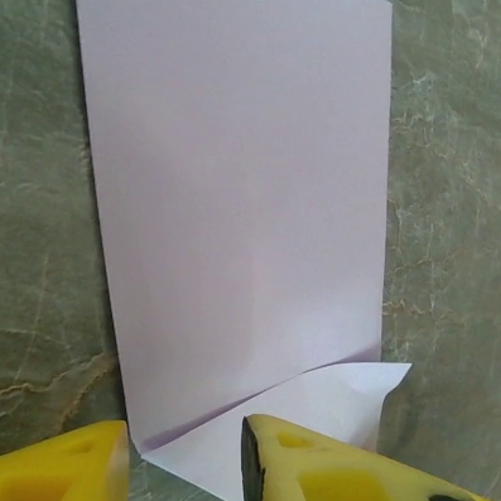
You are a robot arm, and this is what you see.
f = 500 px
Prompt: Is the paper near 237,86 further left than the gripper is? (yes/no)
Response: no

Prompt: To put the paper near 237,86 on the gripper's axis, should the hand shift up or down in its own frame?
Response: It's up in the gripper's frame.

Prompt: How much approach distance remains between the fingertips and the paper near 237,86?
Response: The paper near 237,86: 5 cm.

